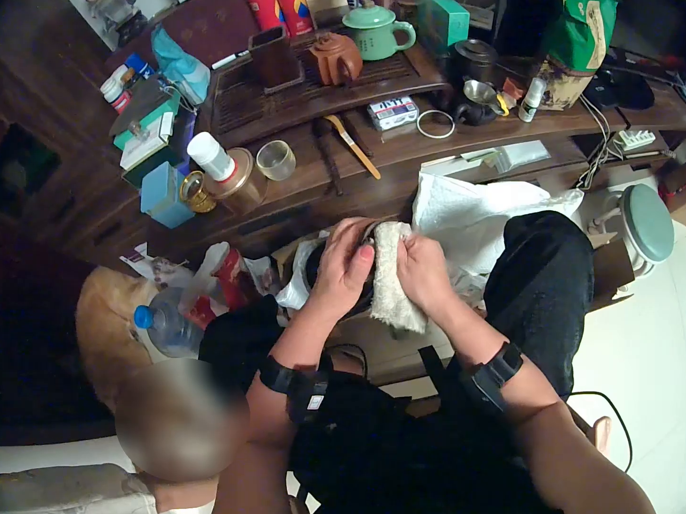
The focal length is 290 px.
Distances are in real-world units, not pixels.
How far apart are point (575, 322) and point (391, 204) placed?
1.532 feet

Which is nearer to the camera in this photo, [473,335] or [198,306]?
[473,335]

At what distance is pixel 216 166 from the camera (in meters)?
0.412

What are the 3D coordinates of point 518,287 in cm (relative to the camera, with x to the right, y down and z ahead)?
(25.9, 4.4, 37.6)

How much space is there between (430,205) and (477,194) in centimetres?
10.5

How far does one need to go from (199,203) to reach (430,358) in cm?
52.0

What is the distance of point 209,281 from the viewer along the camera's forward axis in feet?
2.044

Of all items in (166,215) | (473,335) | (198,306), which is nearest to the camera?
(473,335)

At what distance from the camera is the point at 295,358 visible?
1.079 feet

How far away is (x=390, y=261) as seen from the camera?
1.071ft

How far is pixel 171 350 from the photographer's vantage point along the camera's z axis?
0.687m

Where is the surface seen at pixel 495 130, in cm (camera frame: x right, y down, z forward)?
(28.9, -24.8, 47.0)

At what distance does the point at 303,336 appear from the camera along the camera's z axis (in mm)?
333

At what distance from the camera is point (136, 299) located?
41.31 inches

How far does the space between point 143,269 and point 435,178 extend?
33.12 inches

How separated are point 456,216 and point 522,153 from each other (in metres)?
0.295

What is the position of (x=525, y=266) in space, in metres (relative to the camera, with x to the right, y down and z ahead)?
(0.265, 0.012, 0.367)

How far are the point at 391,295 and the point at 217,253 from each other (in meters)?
0.439

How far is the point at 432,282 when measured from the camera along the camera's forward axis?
323mm

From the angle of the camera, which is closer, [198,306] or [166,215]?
[166,215]

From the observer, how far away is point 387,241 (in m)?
0.325

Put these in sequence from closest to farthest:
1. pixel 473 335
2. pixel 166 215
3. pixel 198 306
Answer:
pixel 473 335 < pixel 166 215 < pixel 198 306
